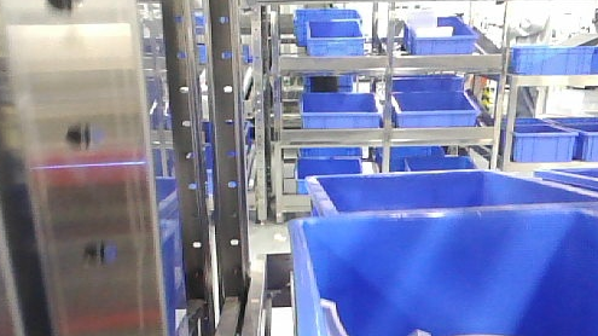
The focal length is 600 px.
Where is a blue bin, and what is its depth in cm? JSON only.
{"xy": [462, 189], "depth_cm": 109.1}
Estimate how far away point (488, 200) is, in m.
1.047
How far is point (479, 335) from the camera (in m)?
0.658
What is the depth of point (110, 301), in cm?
25.6
